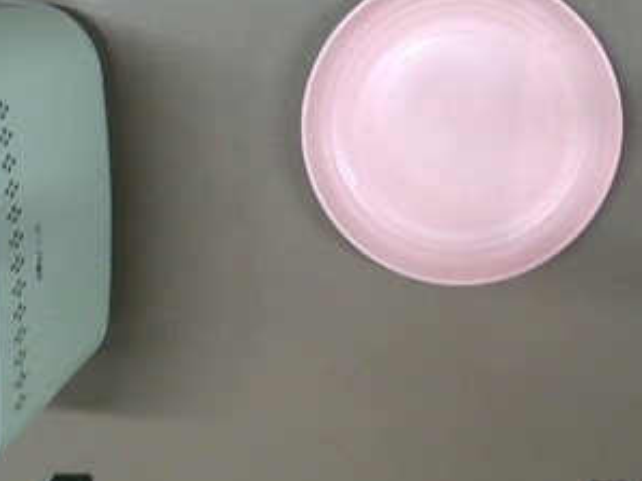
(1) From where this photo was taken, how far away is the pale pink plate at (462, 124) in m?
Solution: 0.532
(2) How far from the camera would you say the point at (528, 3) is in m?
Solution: 0.495
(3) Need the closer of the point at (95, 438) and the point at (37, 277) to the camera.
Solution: point at (37, 277)
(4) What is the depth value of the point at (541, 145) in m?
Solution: 0.527
